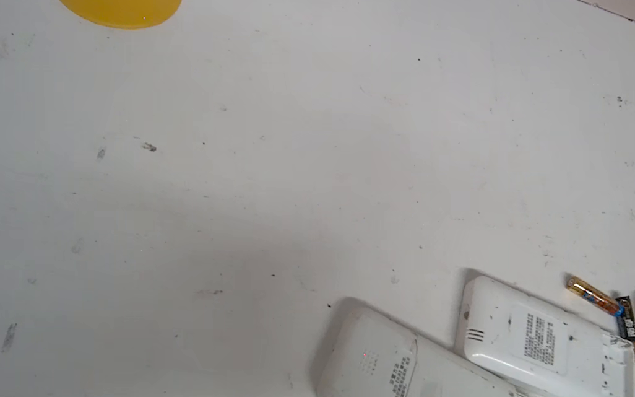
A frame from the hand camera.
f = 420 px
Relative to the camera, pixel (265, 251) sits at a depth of 9.5 inches.
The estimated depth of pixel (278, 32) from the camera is 12.4 inches.
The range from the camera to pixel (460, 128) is 12.5 inches.
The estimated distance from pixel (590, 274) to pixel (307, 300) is 8.5 inches.
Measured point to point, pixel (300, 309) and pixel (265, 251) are 1.5 inches apart.
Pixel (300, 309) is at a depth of 9.0 inches.
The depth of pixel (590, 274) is 11.2 inches.
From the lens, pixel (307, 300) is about 9.2 inches away.
